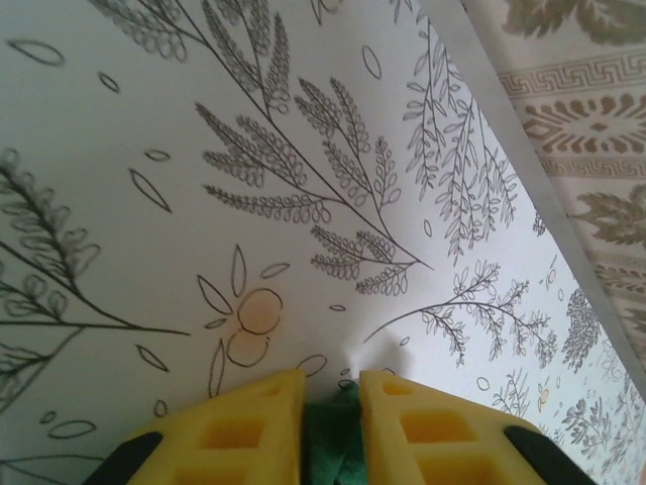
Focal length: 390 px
* **point [83, 235]/point [310, 212] farther from lens:** Point [310, 212]
